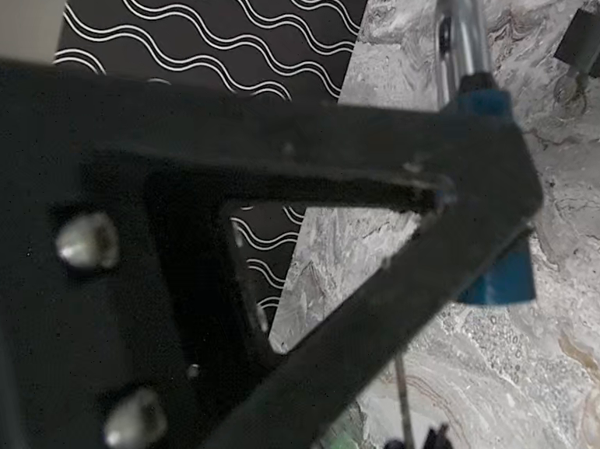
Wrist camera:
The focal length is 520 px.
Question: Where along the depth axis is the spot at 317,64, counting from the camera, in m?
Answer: 0.666 m

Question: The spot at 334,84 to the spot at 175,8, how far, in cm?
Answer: 20.0 cm

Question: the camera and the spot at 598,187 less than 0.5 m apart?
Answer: yes

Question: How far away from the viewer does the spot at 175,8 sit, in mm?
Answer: 613 mm

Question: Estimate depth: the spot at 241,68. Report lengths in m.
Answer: 0.645 m

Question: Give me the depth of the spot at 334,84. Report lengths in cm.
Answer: 67.8 cm

